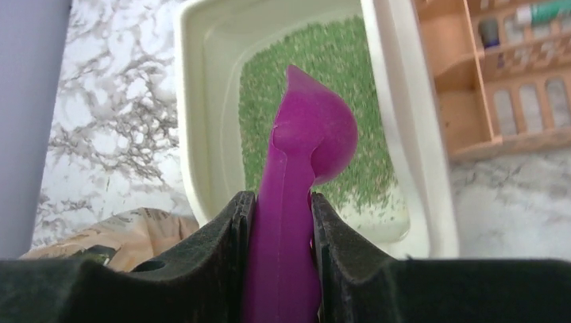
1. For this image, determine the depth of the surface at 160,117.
About 61.0 cm from the camera.
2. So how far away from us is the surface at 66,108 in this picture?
Roughly 75.0 cm.
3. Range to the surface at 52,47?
Its depth is about 81.3 cm.
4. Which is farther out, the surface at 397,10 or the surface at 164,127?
It's the surface at 164,127.
